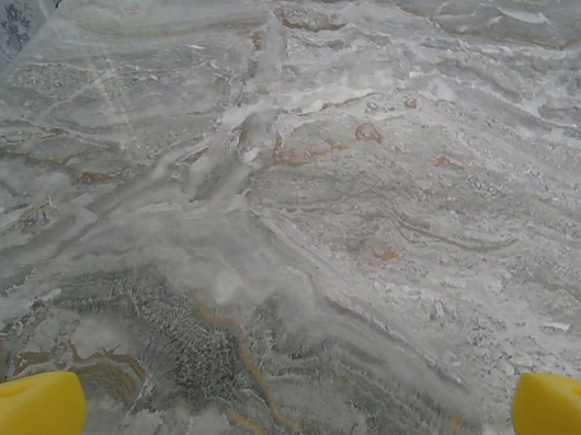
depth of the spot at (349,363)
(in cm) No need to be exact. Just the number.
15
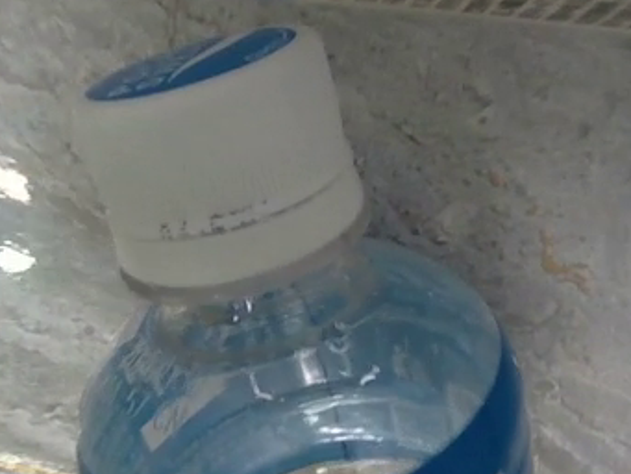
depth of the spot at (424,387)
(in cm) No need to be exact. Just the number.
8
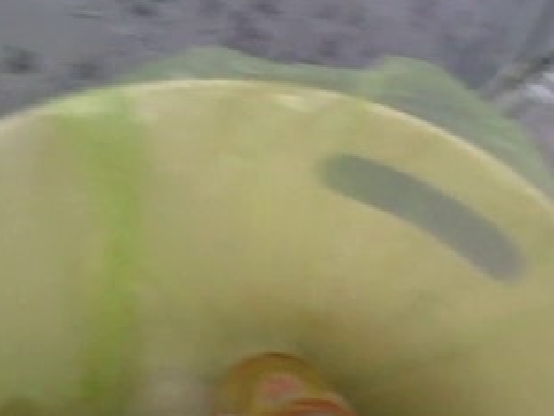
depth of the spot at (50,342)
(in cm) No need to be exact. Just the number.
31
